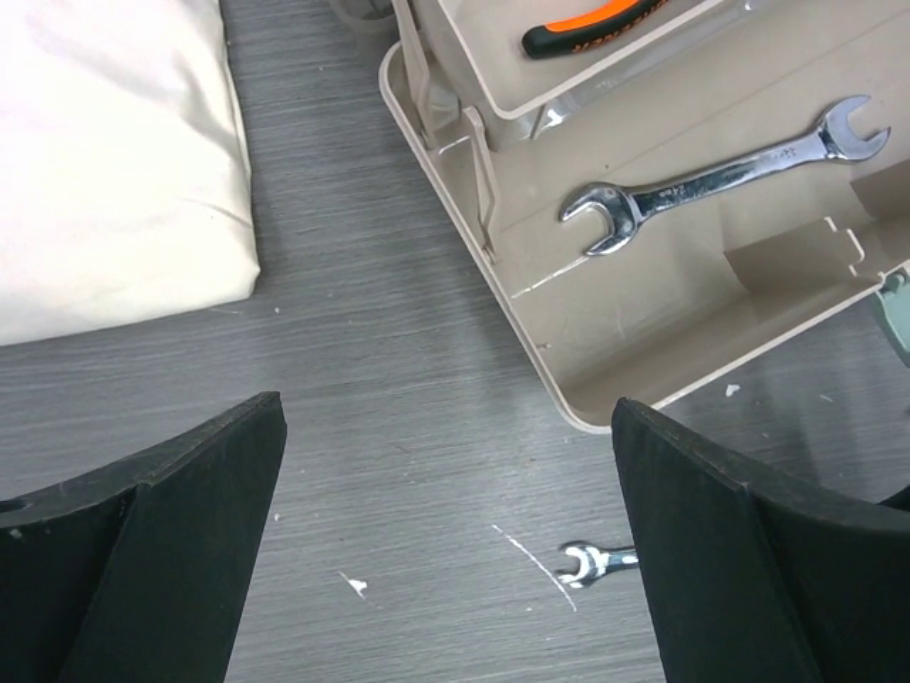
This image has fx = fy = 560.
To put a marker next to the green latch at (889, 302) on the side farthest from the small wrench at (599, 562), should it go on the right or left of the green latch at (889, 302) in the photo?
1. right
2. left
1
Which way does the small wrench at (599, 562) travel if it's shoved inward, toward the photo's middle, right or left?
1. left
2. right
1
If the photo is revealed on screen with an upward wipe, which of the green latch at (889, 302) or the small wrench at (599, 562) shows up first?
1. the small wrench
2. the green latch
1
